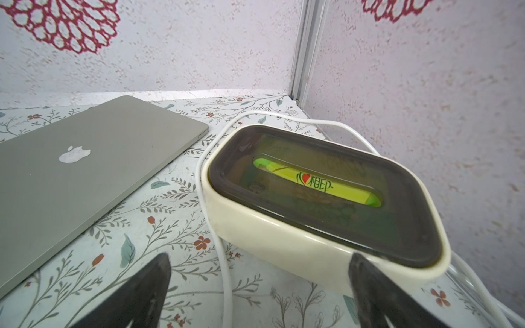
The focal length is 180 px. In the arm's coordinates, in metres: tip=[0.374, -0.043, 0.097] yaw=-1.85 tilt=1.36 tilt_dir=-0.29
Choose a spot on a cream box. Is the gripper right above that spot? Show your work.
Cream box: pixel (284, 241)
Spot straight below the gripper: (256, 316)
Gap right in the image ≈ 0.019 m
Gap up in the image ≈ 0.031 m
Image right, in the arm's axes = (cos(yaw), sin(yaw)) = (cos(-1.85), sin(-1.85)) = (-0.276, -0.961)
Image up, in the arm's axes = (-sin(yaw), cos(yaw)) = (0.961, -0.276)
Move = gap right × image right + gap up × image up = 0.019 × (-0.276, -0.961) + 0.031 × (0.961, -0.276) = (0.025, -0.027) m
Goal = tip + move = (0.374, -0.043) + (0.025, -0.027) = (0.399, -0.070) m
Length of the move = √(0.025² + (-0.027)²) = 0.037 m
Lined up (within 0.02 m)? 0.037 ≥ 0.02, so no
